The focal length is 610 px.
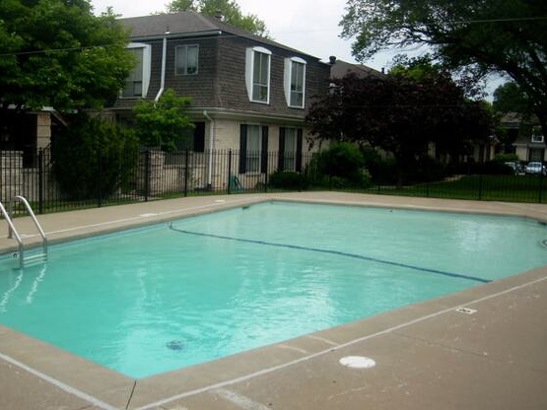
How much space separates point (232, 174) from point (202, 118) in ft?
8.60

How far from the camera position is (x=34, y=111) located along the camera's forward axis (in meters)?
19.2

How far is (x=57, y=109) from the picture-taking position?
1656 cm

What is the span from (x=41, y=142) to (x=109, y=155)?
4.00 metres

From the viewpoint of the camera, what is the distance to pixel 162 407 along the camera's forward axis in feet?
13.6

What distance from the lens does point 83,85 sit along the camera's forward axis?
55.7 feet

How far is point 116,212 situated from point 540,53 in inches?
1013

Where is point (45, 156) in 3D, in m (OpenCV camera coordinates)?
(-6.97, -1.49, 18.45)

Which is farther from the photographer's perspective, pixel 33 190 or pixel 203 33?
pixel 203 33

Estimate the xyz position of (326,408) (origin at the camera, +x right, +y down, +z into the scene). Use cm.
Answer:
(36, 140, 419)

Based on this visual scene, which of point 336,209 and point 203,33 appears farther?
point 203,33

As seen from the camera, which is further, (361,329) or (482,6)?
(482,6)

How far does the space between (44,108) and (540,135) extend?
58760 mm

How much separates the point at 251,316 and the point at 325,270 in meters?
3.19

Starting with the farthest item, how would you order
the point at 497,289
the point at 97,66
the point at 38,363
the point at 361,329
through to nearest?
the point at 97,66 > the point at 497,289 > the point at 361,329 > the point at 38,363

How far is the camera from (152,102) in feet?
75.5

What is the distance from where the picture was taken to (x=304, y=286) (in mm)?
9995

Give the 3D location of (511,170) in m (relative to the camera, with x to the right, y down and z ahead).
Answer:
(19.44, -2.86, 50.42)

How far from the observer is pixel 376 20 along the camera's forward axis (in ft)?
97.7

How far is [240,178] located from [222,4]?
40.5 m

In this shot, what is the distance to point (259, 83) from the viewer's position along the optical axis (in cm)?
2674

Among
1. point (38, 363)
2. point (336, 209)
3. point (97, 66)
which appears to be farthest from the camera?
point (336, 209)

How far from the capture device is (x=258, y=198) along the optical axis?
21.4 metres
